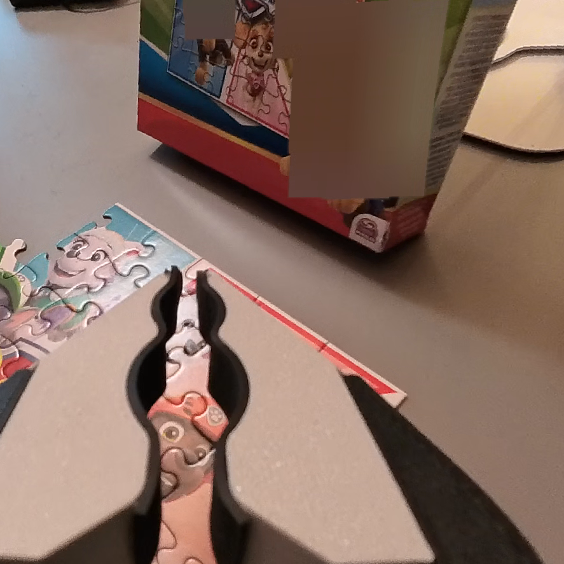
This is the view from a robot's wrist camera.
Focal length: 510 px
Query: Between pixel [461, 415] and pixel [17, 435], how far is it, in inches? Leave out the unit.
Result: 6.6
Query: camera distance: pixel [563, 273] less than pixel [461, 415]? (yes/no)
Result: no
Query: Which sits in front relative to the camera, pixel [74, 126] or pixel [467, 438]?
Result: pixel [467, 438]
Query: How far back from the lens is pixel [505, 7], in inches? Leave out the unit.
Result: 8.2
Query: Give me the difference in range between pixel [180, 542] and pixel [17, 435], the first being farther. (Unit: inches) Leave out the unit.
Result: 3.8
